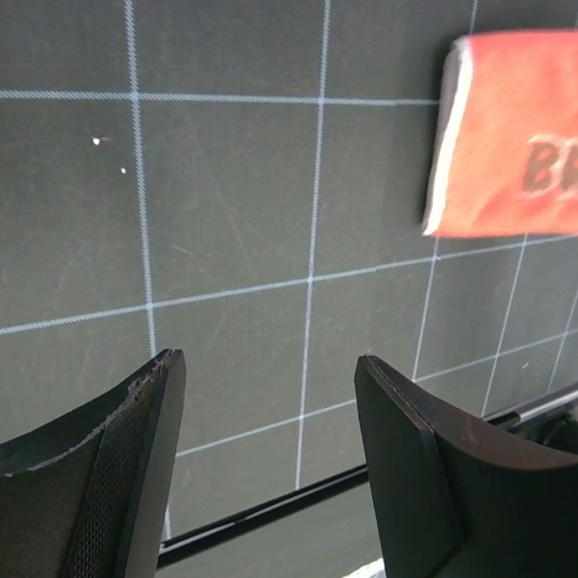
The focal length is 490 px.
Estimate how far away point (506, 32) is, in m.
0.295
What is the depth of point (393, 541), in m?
0.104
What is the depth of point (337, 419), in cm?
38.1
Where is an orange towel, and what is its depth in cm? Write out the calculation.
Location: (556, 143)
Endpoints: (550, 232), (561, 32)
Size in pixels = √((561 − 550)² + (232 − 32)²) = 200 px
Physical size ≈ 13.0 cm
Distance from the camera = focal length × physical size ÷ size in pixels = 490 × 13.0 ÷ 200 = 31.9 cm
